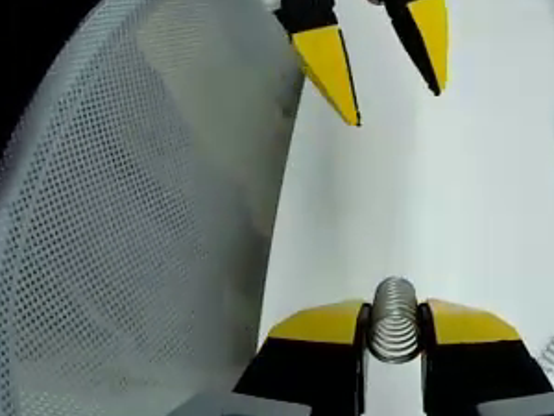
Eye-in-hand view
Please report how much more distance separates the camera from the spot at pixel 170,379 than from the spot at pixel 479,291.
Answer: approx. 6.4 cm
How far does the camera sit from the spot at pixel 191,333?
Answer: approx. 32.8 cm
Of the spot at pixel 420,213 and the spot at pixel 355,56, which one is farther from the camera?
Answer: the spot at pixel 355,56
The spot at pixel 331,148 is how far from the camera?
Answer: approx. 32.1 cm
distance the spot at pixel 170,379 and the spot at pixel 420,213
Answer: approx. 25.0 cm
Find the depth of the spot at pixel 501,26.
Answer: approx. 33.8 cm
